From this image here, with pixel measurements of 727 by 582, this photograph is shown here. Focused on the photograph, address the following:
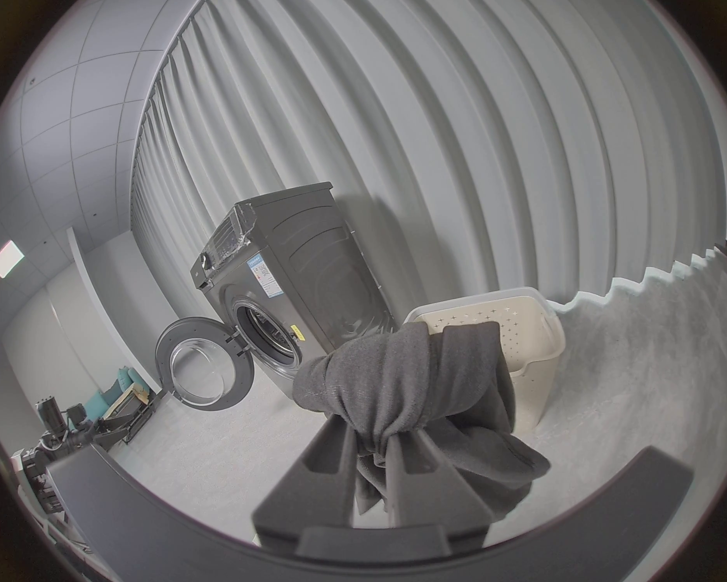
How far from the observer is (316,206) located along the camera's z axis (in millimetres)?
622

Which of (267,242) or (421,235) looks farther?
(421,235)

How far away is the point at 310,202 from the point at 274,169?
0.608 m

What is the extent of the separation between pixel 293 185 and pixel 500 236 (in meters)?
0.960

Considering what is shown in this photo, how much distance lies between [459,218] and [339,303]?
1.823 feet

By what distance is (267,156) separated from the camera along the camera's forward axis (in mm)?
916

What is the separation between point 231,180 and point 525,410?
1.657 metres

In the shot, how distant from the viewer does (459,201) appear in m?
0.662

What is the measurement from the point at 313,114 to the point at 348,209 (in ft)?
1.555

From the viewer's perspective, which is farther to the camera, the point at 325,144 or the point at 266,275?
the point at 325,144

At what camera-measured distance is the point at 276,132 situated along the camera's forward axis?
2.547ft

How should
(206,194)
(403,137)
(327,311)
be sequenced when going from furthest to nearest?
(206,194) → (403,137) → (327,311)

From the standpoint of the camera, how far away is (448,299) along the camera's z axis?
0.938 metres

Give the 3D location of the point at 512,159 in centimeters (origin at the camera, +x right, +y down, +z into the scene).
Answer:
(53.6, -47.6, 53.5)

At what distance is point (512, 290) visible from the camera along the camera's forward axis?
1.549 ft

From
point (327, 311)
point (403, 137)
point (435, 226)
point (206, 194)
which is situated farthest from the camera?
point (206, 194)

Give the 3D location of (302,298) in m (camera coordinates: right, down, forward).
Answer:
(-0.158, 0.021, 0.508)

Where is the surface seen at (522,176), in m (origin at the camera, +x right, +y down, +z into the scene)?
(0.594, -0.429, 0.561)

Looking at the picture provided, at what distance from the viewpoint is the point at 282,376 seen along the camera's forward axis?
81.3 centimetres

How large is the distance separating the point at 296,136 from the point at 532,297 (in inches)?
45.14

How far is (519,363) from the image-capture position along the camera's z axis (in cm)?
55.6

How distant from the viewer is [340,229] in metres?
0.706

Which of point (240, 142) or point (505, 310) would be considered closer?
point (505, 310)
